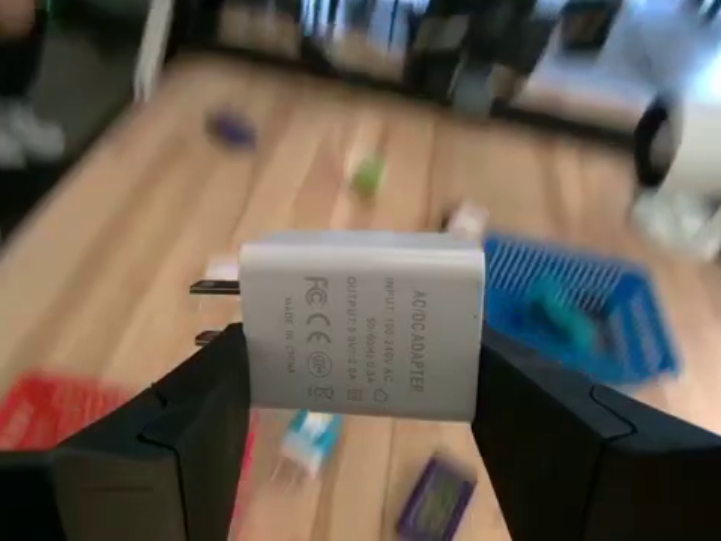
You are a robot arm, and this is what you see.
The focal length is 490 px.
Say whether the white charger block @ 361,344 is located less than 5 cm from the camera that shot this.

No.

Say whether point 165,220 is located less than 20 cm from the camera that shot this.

No.

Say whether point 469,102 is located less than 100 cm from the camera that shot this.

Yes.

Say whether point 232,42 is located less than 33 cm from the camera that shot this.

No.

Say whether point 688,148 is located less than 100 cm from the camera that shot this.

Yes.

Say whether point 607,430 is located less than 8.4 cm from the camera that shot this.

Yes.

